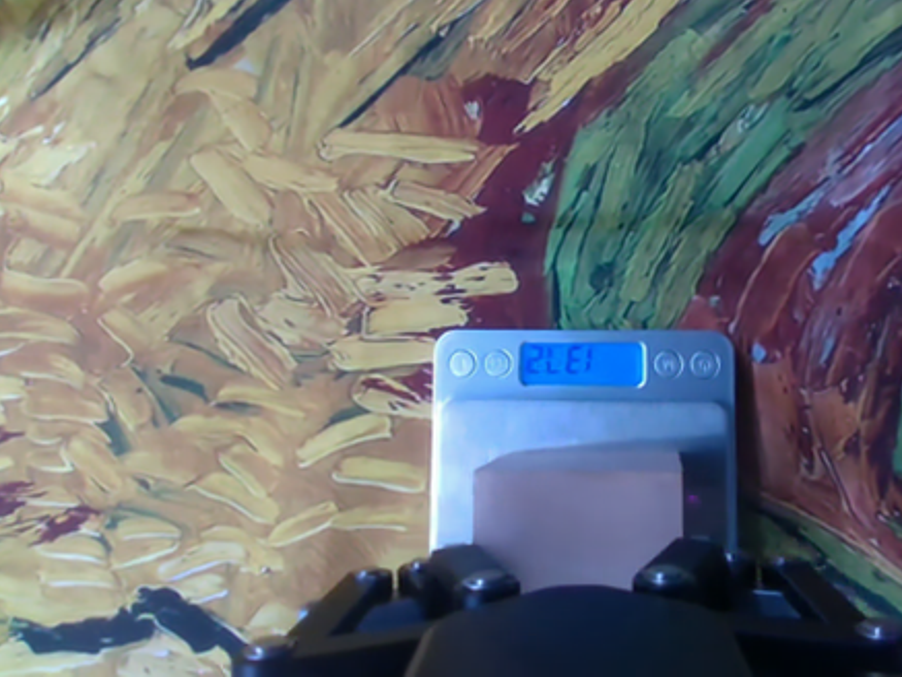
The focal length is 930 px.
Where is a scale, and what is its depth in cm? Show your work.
Location: (537, 389)
Endpoints: (434, 439), (733, 439)
Apparent size = 733 − 434 = 299 px
Physical size ≈ 10.1 cm
Depth = focal length × physical size ÷ apparent size = 930 × 10.1 ÷ 299 = 31.4 cm
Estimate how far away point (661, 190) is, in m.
0.333
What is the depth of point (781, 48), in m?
0.333
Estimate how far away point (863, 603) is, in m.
0.313
